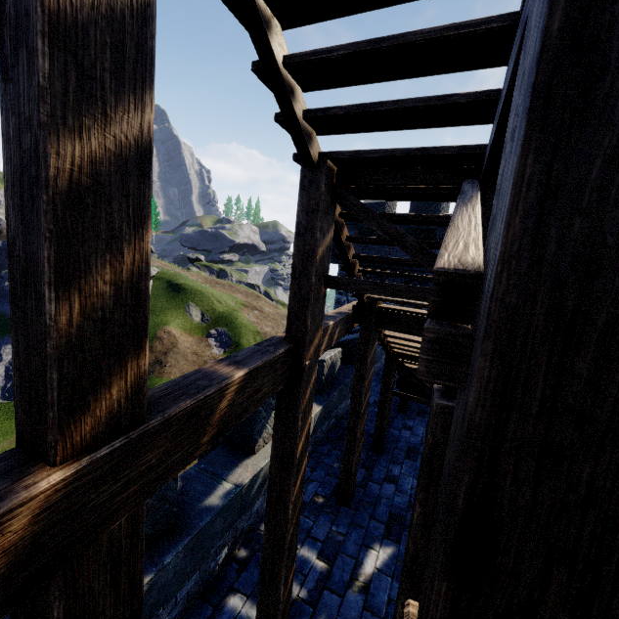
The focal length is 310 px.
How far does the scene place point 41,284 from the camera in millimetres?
973

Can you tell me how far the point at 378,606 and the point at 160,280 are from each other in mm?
54356

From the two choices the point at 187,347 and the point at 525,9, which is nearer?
the point at 525,9

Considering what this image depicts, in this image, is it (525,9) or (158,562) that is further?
(158,562)

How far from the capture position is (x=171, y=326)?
138 feet

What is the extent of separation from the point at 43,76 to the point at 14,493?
3.98ft

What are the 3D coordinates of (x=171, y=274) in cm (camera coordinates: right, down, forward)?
(-2362, -603, 5371)

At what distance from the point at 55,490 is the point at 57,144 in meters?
1.09

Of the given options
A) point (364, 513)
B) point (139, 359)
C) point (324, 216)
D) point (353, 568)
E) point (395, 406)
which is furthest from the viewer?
point (395, 406)

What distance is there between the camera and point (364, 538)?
5.21 m

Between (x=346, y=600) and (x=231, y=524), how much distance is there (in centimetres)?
185

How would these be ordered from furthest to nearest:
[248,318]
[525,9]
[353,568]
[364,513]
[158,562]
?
1. [248,318]
2. [364,513]
3. [353,568]
4. [158,562]
5. [525,9]

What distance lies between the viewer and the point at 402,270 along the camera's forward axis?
1510 cm

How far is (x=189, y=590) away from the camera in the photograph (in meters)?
3.87

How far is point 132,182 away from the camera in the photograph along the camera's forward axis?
1.15m

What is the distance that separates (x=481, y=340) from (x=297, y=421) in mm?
2727

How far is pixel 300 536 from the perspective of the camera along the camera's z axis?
512 cm

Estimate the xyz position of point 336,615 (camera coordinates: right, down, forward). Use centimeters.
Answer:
(36, 396, 404)

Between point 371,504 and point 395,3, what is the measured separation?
22.7 feet

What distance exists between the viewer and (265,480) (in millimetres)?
5305

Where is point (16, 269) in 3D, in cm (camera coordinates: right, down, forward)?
(-96, -13, 103)

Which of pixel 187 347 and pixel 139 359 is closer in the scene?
pixel 139 359

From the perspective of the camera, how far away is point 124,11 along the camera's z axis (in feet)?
3.39
